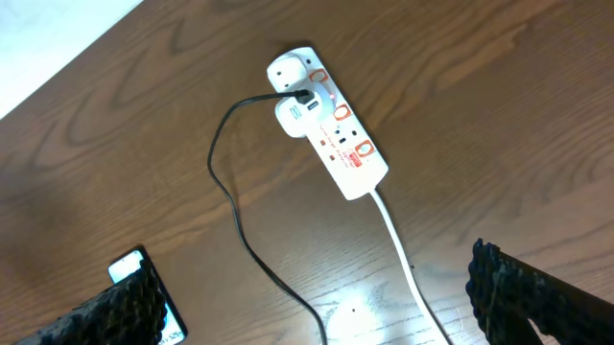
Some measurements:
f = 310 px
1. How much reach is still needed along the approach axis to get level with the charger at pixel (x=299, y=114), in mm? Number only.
286
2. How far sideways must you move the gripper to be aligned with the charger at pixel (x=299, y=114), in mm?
7 left
